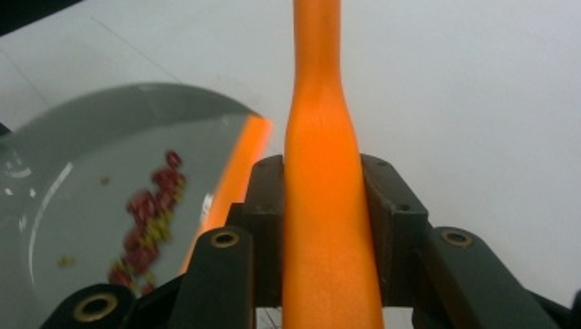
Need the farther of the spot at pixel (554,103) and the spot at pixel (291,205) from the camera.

spot at pixel (554,103)

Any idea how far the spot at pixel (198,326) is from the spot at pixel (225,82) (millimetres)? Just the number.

256

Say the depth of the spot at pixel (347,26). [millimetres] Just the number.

314

